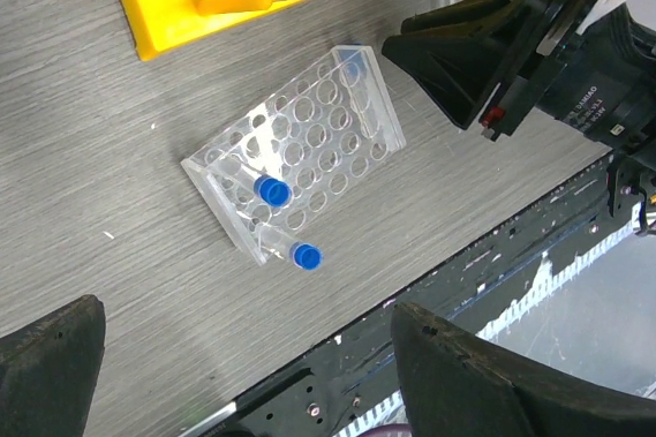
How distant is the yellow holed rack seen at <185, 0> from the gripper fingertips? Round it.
0.19m

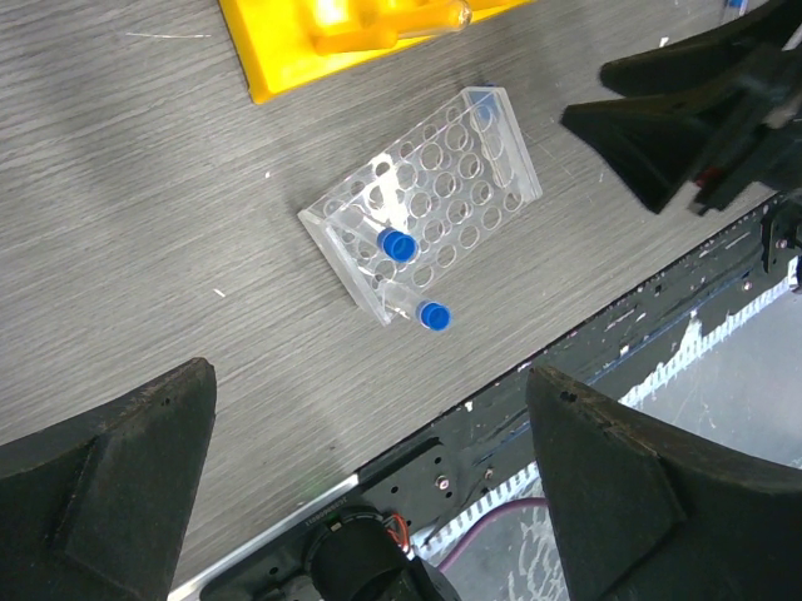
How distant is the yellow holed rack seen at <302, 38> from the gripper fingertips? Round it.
0.19m

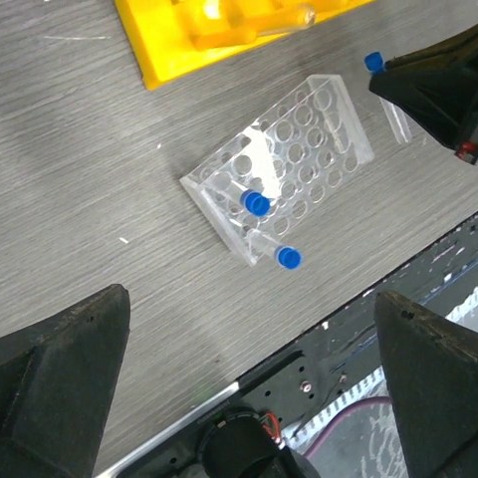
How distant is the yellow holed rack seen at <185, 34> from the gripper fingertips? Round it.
0.19m

